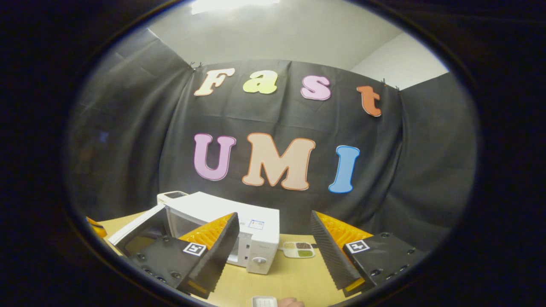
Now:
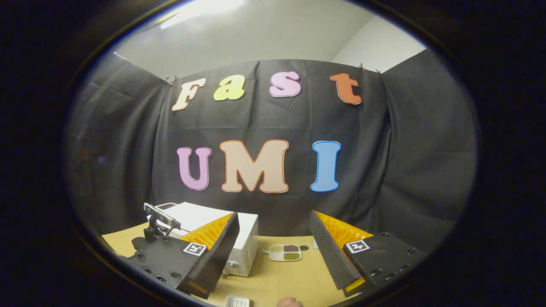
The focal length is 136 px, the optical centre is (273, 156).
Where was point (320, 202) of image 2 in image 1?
[333, 202]
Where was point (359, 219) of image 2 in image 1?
[365, 221]
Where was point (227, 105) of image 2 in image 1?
[257, 99]
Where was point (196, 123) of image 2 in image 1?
[221, 111]
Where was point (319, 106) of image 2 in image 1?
[345, 113]
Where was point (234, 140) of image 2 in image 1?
[263, 134]
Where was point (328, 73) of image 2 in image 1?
[355, 84]
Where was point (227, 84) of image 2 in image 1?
[258, 78]
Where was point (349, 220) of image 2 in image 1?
[355, 221]
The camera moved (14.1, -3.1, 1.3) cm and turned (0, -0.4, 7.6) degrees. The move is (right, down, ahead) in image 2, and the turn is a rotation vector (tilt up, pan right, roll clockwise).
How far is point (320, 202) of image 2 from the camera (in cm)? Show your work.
Same point in image 1: (333, 202)
Lens distortion: too large to triangulate
Depth ≈ 67.3 cm
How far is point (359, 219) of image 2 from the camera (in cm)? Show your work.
Same point in image 1: (365, 221)
Lens distortion: too large to triangulate
Depth ≈ 64.9 cm
